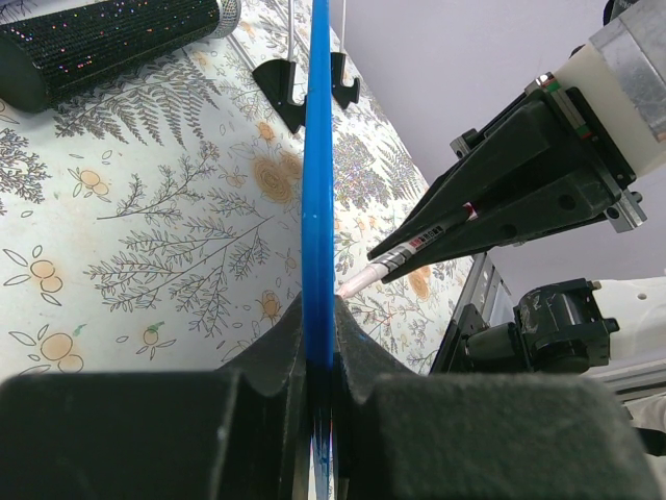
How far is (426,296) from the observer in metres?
0.476

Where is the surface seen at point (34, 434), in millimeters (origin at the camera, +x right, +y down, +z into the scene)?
(-22, 14, 30)

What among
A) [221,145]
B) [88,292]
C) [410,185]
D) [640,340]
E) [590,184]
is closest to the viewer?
[590,184]

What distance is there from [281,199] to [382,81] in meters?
0.438

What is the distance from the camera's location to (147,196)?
0.245m

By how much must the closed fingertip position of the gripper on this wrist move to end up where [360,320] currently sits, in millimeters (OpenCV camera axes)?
(32, 40, 206)

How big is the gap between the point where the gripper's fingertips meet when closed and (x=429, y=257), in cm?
10.3

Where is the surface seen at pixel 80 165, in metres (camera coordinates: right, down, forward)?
(-0.133, -0.048, 0.221)

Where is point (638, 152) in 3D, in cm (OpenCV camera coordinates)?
(13.1, -4.2, 16.8)

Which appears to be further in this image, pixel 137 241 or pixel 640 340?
pixel 640 340

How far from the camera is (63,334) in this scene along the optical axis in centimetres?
18.0

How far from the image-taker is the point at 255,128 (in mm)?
361

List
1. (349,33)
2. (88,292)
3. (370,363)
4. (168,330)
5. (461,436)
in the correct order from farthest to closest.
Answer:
(349,33)
(168,330)
(88,292)
(370,363)
(461,436)

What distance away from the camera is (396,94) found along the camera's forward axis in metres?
0.680

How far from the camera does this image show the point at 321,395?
97 millimetres

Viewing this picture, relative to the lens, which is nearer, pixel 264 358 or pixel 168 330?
pixel 264 358

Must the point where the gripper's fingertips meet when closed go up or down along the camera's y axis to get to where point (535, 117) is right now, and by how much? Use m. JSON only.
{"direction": "up", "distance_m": 0.077}

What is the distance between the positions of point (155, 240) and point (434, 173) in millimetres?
557

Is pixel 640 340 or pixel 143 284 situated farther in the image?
pixel 640 340

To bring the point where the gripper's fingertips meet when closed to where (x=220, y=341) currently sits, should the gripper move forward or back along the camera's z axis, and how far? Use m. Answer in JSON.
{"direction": "forward", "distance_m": 0.090}

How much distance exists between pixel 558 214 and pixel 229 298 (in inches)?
7.40

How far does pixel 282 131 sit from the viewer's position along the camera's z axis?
39.4cm

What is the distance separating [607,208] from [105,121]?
0.276m

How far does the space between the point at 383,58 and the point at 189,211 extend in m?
0.534

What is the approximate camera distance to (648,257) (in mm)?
610

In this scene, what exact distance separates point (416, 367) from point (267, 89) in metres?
0.305

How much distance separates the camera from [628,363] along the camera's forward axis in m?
0.637
